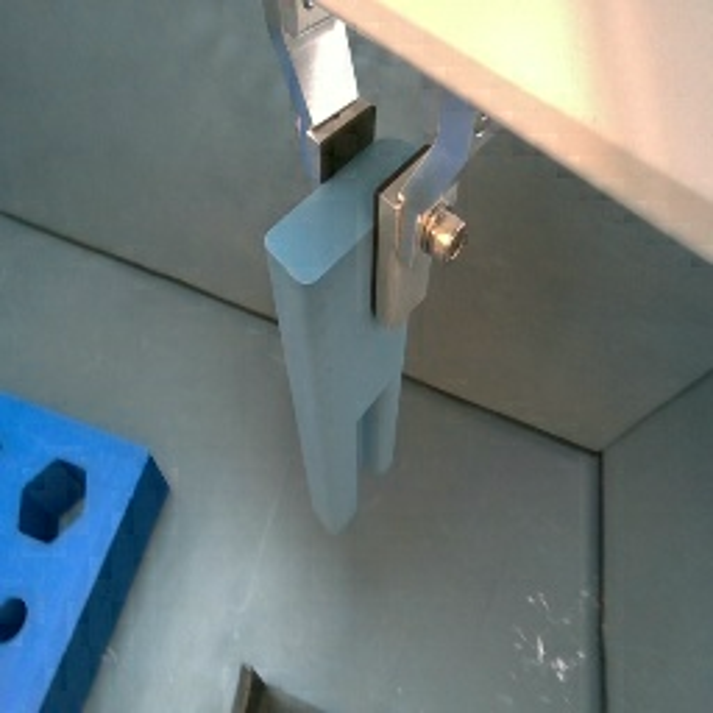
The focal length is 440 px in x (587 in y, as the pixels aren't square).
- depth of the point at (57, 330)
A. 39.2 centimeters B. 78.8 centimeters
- A. 39.2 centimeters
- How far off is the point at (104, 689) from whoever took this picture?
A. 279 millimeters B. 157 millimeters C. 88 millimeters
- A. 279 millimeters
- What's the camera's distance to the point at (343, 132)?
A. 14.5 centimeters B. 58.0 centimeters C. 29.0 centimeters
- A. 14.5 centimeters
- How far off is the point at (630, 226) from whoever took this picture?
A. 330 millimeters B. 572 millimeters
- A. 330 millimeters
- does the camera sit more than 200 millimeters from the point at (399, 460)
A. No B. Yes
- B. Yes
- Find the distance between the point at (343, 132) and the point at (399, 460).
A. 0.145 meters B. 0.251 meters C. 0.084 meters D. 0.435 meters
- B. 0.251 meters
